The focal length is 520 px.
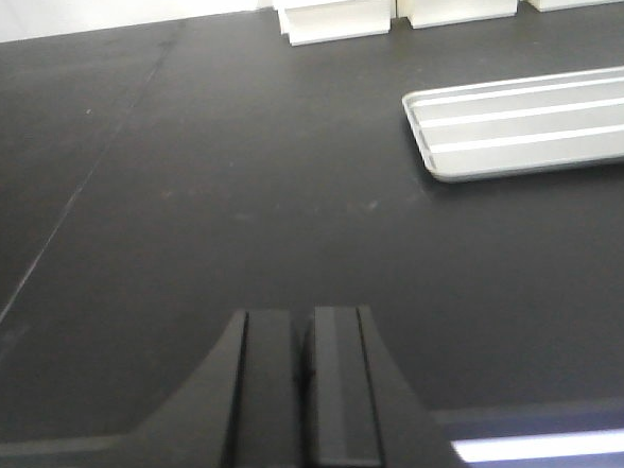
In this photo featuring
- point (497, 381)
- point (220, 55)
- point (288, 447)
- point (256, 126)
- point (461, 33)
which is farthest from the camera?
point (220, 55)

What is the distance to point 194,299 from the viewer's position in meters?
0.325

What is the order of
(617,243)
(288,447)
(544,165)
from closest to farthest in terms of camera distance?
(288,447) < (617,243) < (544,165)

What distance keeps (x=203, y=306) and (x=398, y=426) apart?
255mm

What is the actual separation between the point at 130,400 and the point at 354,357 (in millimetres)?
215

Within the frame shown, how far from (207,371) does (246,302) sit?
0.750 ft

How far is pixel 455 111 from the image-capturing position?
0.468m

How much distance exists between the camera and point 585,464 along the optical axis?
0.232 m

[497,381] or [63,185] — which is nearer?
[497,381]

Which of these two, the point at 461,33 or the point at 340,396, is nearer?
the point at 340,396

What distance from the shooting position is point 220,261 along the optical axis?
0.351 meters

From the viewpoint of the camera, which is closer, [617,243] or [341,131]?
[617,243]

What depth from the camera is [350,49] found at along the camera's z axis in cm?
64.0

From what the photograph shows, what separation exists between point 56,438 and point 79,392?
0.085 ft

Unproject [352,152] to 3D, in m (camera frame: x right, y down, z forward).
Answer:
(0.035, -0.070, 0.442)

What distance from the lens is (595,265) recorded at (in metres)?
0.307

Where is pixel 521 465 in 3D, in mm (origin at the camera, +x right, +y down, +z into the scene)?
(91, 100, 234)

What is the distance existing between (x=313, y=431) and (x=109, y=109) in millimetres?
582

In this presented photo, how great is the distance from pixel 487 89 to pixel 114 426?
0.413 metres

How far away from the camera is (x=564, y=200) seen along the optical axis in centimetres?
35.6

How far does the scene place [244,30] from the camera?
76.3cm

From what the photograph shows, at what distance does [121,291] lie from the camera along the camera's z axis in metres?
0.339

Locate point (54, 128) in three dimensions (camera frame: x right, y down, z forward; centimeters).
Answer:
(-27.8, -11.4, 56.0)
